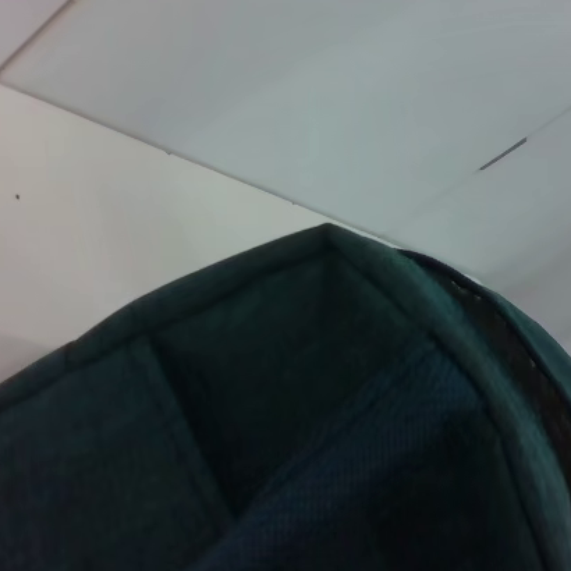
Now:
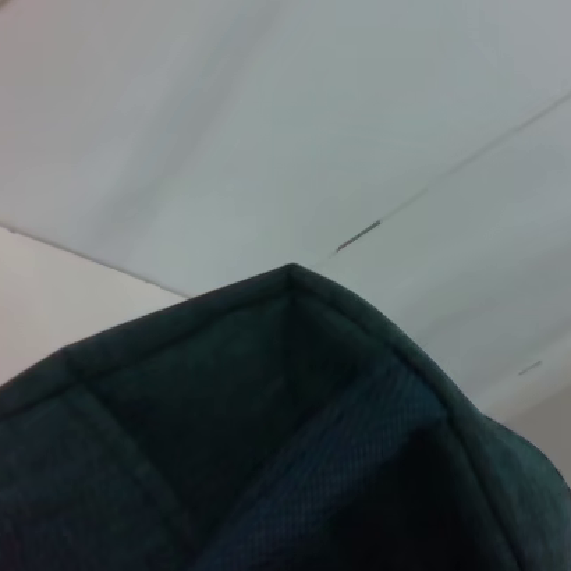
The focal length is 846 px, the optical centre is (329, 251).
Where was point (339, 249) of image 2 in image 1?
[484, 167]
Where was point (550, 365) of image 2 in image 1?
out of view
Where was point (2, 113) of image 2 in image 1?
[158, 34]
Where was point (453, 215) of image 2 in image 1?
out of view
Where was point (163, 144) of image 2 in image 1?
[312, 61]
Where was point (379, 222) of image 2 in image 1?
[527, 138]
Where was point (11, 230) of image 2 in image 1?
[167, 152]
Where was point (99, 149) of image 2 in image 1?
[250, 68]
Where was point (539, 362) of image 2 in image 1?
out of view
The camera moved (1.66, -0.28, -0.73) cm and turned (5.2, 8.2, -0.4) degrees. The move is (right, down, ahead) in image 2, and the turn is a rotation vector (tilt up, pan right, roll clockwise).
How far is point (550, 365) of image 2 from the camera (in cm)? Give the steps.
Same point in image 1: out of view, so can't triangulate
Depth ≈ 144.3 cm
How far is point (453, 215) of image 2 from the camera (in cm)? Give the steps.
Same point in image 1: out of view, so can't triangulate
Depth ≈ 73.9 cm
